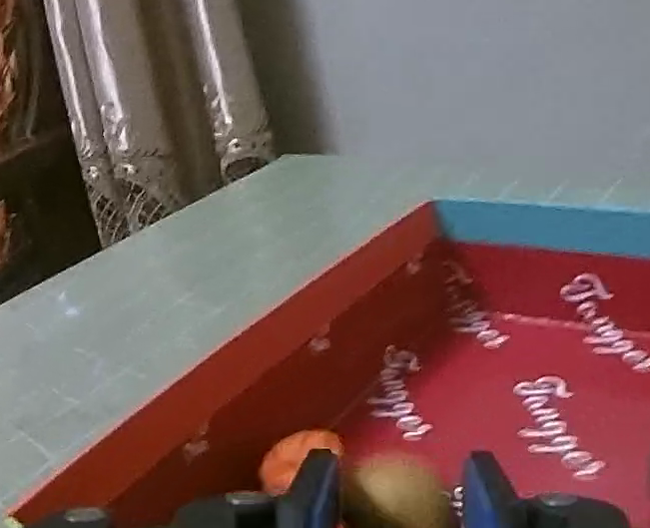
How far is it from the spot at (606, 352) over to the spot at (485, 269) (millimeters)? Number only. 71
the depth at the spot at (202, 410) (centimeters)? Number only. 24.2
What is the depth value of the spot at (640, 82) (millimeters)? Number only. 507
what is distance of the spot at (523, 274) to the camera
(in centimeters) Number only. 32.7
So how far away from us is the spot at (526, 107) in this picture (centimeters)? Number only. 58.8
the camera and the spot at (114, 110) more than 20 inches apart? Yes
